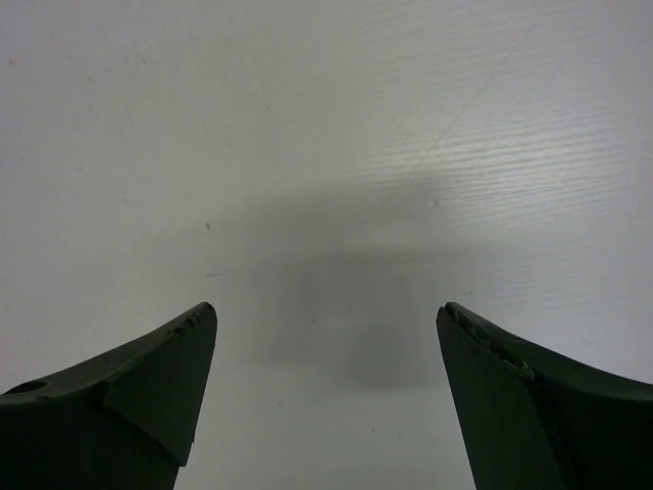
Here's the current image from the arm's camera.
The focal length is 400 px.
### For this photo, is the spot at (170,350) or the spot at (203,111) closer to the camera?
For the spot at (170,350) versus the spot at (203,111), closer to the camera is the spot at (170,350).

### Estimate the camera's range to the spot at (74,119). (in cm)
From the viewpoint of this photo, the spot at (74,119) is 27.5 cm away.

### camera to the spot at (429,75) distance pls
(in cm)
The estimated depth of the spot at (429,75) from the camera is 22.3 cm.

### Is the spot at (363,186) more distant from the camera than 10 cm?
Yes

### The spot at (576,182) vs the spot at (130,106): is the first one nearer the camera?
Yes

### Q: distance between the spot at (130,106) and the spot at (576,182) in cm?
From the spot at (130,106) to the spot at (576,182) it is 27.7 cm.

